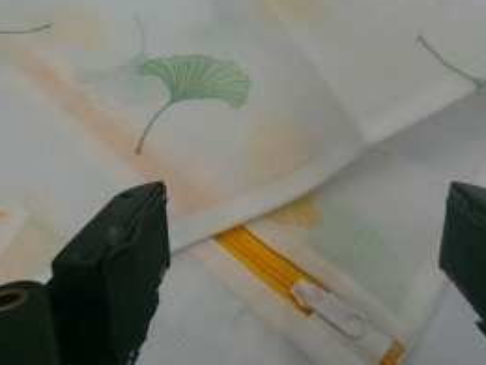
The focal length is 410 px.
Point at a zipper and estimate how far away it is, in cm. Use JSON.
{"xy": [305, 292], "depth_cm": 13.4}
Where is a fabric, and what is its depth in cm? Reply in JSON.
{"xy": [305, 88], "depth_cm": 18.7}
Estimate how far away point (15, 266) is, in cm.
14.2
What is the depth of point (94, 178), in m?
0.16
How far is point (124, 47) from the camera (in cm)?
20.2
